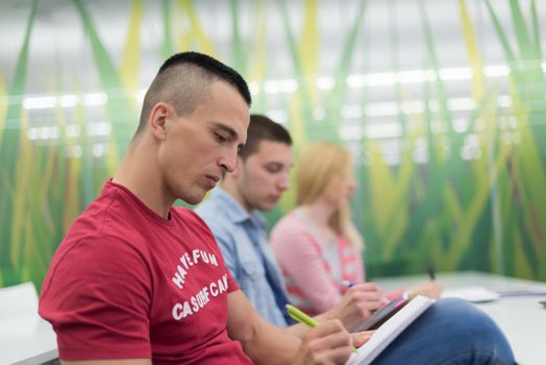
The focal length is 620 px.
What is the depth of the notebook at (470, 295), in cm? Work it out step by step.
Edges: (441, 294), (499, 294)
Real size ≈ 19.7 cm
Apparent size = 499 − 441 = 58 px
Distance from the camera = focal length × real size ÷ apparent size = 620 × 19.7 ÷ 58 = 210.6 cm
